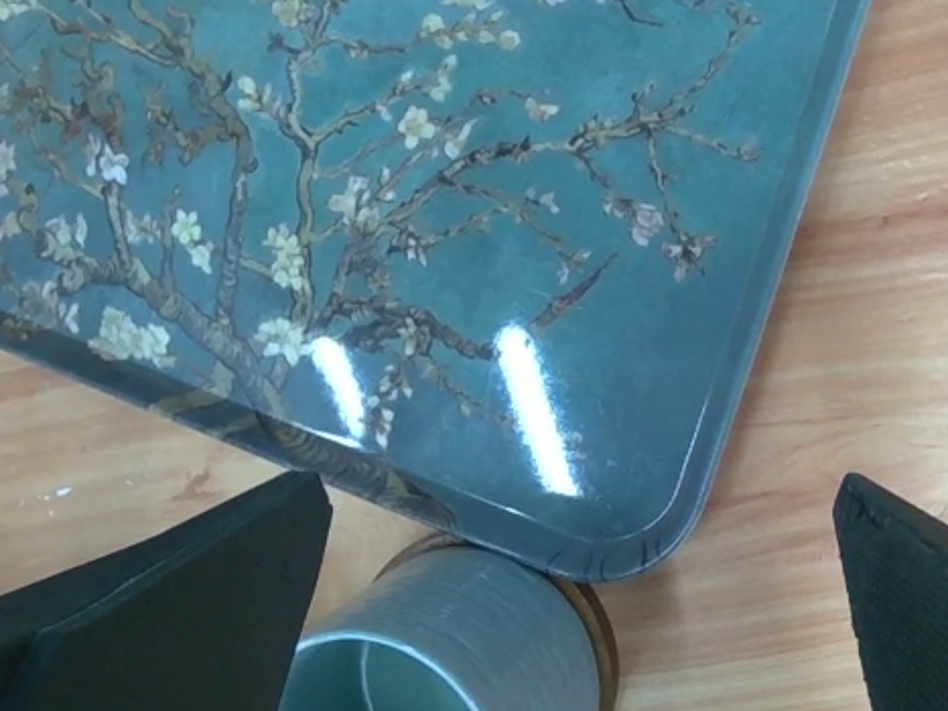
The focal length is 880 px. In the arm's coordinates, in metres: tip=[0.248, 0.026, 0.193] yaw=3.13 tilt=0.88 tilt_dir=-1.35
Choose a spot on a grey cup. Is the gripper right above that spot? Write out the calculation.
Grey cup: pixel (453, 675)
Going straight down, the gripper lands at: (715, 420)
Error right in the image ≈ -0.063 m
Error up in the image ≈ -0.069 m
Image right, in the arm's axes = (cos(yaw), sin(yaw)) = (cos(3.13), sin(3.13)) = (-1.000, 0.012)
Image up, in the arm's axes = (-sin(yaw), cos(yaw)) = (-0.012, -1.000)
Move = error right × image right + error up × image up = -0.063 × (-1.000, 0.012) + (-0.069) × (-0.012, -1.000) = (0.064, 0.068) m
Goal = tip + move = (0.248, 0.026) + (0.064, 0.068) = (0.312, 0.094) m
Distance to move = √(0.064² + 0.068²) = 0.093 m
Lined up (within 0.02 m)? 0.093 ≥ 0.02, so no
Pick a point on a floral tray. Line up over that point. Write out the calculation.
Floral tray: pixel (342, 161)
Going straight down, the gripper lands at: (715, 420)
Error right in the image ≈ -0.149 m
Error up in the image ≈ 0.099 m
Image right, in the arm's axes = (cos(yaw), sin(yaw)) = (cos(3.13), sin(3.13)) = (-1.000, 0.012)
Image up, in the arm's axes = (-sin(yaw), cos(yaw)) = (-0.012, -1.000)
Move = error right × image right + error up × image up = -0.149 × (-1.000, 0.012) + 0.099 × (-0.012, -1.000) = (0.148, -0.101) m
Goal = tip + move = (0.248, 0.026) + (0.148, -0.101) = (0.396, -0.075) m
Distance to move = √(0.148² + (-0.101)²) = 0.179 m
Lined up to begin with (within 0.02 m)? 0.179 ≥ 0.02, so no
